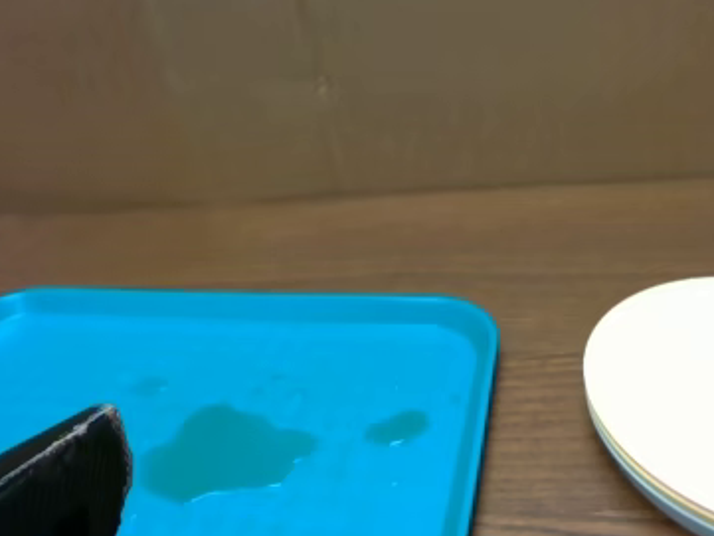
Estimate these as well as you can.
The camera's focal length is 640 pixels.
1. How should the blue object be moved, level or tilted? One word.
Level
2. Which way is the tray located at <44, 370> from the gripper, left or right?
Left
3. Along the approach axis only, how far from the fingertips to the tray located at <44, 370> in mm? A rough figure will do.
275 millimetres
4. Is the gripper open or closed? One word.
Unclear
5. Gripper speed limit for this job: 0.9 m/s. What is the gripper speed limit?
0.9 m/s
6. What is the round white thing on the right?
It looks like a stack of plates.
